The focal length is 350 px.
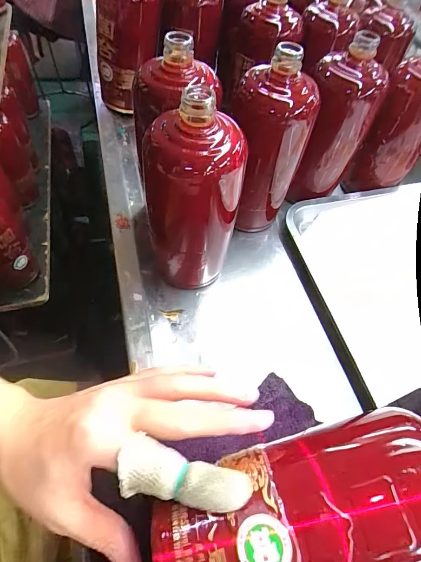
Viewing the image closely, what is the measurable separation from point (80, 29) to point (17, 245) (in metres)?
1.151

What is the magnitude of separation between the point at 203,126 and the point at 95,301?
1137mm

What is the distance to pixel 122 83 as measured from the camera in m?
0.514

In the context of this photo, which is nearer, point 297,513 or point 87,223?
point 297,513

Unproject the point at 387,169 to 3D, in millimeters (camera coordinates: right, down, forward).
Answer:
(235, -148, 463)

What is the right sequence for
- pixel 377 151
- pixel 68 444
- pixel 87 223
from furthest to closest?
pixel 87 223, pixel 377 151, pixel 68 444

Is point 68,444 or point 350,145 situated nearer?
point 68,444

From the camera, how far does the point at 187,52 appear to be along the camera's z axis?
29.9 centimetres

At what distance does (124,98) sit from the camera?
533mm

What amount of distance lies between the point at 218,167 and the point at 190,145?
0.085 feet

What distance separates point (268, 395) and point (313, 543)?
153 mm

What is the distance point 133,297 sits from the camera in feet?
1.185

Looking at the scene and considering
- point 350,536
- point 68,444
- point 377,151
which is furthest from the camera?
point 377,151

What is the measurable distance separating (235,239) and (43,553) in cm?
35.9

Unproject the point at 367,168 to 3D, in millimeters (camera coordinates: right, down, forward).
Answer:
(209, -150, 463)

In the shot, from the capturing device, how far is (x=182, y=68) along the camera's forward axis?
0.981 feet

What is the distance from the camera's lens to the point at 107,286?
4.257 feet

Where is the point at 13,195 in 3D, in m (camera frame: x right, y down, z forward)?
(-0.333, -0.144, 0.590)

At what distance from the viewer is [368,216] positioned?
470 mm

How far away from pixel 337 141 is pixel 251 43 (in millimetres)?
201

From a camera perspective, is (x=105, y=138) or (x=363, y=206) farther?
(x=105, y=138)

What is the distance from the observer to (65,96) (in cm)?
187.9

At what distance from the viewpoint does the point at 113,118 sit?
55.6cm
